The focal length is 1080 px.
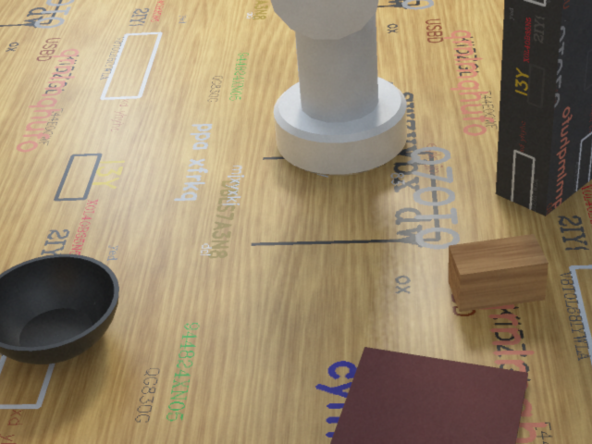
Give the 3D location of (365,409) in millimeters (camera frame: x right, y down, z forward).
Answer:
(38, 103, 594)

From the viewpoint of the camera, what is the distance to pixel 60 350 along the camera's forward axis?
0.617 metres

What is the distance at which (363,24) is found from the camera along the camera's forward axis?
2.342ft

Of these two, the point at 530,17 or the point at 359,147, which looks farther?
the point at 359,147

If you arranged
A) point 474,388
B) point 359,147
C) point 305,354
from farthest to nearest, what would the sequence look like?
point 359,147, point 305,354, point 474,388

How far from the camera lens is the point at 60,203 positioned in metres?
0.784

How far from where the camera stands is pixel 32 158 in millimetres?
835

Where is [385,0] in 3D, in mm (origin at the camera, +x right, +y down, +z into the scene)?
(83, -207, 1009)

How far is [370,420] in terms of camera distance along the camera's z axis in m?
0.587

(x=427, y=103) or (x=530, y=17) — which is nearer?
(x=530, y=17)

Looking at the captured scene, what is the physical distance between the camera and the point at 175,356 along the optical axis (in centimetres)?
64.6

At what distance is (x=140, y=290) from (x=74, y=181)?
0.147 metres

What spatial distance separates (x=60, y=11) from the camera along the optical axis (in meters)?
1.046

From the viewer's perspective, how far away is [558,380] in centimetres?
60.9

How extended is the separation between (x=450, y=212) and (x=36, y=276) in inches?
11.03

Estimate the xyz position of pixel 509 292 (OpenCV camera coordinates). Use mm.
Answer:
(129, 43, 655)

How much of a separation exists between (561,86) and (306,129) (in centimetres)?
18.7

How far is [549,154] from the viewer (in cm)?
69.8

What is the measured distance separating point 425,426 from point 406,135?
0.286 metres

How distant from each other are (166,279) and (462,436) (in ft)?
0.752

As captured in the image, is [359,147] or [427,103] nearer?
[359,147]

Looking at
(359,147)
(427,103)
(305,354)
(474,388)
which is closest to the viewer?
(474,388)

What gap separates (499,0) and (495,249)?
1.320 ft
